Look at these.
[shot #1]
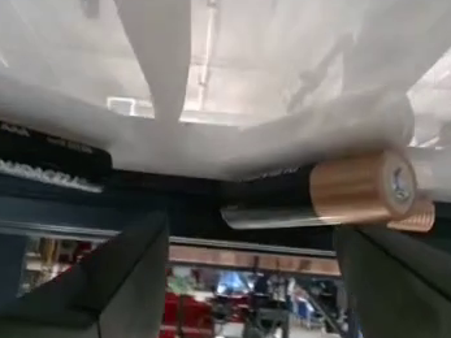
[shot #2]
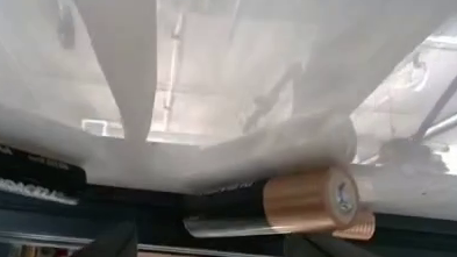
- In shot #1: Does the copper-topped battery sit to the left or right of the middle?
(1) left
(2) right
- 2
